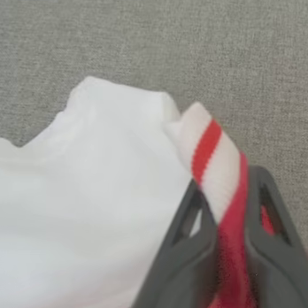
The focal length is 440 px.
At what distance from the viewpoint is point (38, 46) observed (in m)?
0.225

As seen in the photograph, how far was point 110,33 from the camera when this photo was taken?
223 mm

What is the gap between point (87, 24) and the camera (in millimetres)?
230

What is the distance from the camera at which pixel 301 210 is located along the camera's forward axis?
6.33 inches

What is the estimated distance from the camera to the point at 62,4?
0.241 meters

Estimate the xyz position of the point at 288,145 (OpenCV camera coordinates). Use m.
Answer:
(0.056, -0.004, 0.175)

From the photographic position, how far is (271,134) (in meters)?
0.179

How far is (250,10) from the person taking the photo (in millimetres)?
220

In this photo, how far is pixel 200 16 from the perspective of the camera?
0.222 metres

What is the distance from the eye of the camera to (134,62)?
211 millimetres
